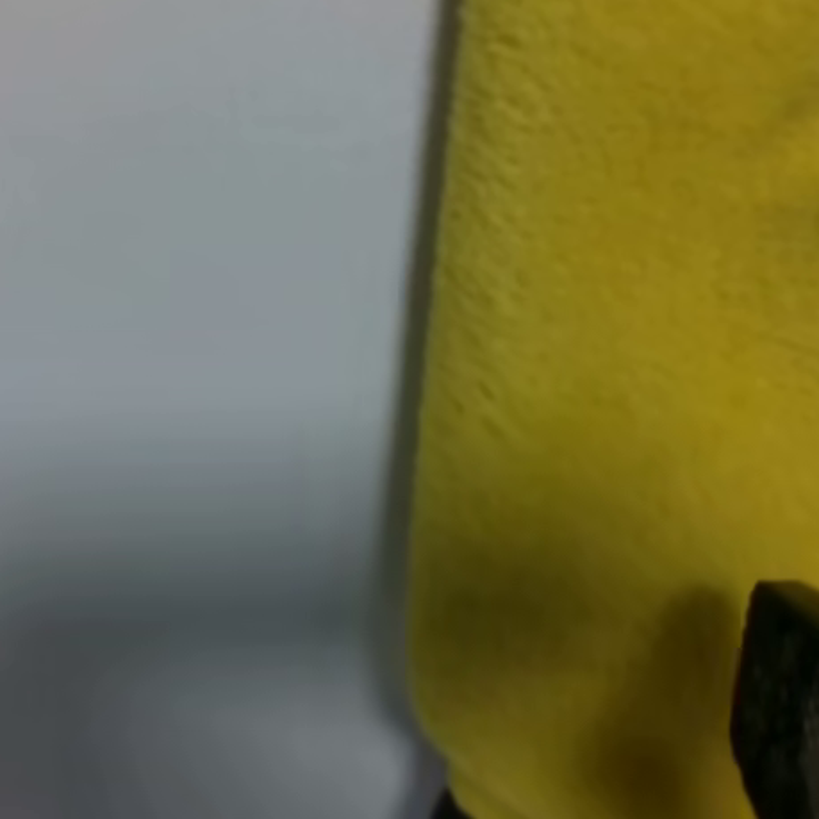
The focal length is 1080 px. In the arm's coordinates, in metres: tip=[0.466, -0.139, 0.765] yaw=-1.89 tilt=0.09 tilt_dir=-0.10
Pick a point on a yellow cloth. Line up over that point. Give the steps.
Yellow cloth: at (623, 355)
Spot straight below the gripper: (303, 551)
Error right in the image ~ 0.036 m
Error up in the image ~ 0.031 m
Image right, in the arm's axes = (cos(yaw), sin(yaw)) = (cos(-1.89), sin(-1.89)) = (-0.314, -0.949)
Image up, in the arm's axes = (-sin(yaw), cos(yaw)) = (0.949, -0.314)
Move = error right * image right + error up * image up = 0.036 * (-0.314, -0.949) + 0.031 * (0.949, -0.314) = (0.018, -0.044) m
New position = tip + move = (0.466, -0.139) + (0.018, -0.044) = (0.484, -0.183) m
Distance to move = sqrt(0.018**2 + (-0.044)**2) = 0.048 m
Lined up already (within 0.02 m)? 0.048 >= 0.02, so no
